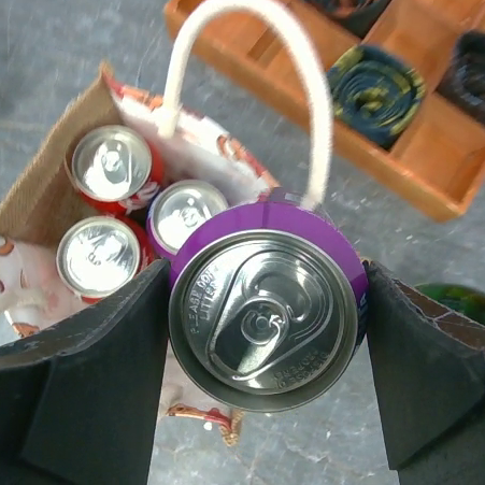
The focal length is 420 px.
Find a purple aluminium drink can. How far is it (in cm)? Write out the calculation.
Pixel: (268, 302)
Edges: (187, 373), (344, 238)
Size in pixels = sqrt((344 - 187)**2 + (373 - 238)**2) = 207 px
Real size ~ 6.1 cm
Distance = focal length * real size / size in pixels = 420 * 6.1 / 207 = 12.4 cm
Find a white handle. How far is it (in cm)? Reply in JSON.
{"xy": [268, 9], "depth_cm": 19.4}
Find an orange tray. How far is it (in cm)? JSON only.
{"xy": [438, 165], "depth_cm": 44.7}
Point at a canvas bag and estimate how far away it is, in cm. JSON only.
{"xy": [41, 205], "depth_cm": 28.5}
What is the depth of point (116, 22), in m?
0.434
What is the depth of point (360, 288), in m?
0.122
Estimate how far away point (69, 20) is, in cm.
42.8
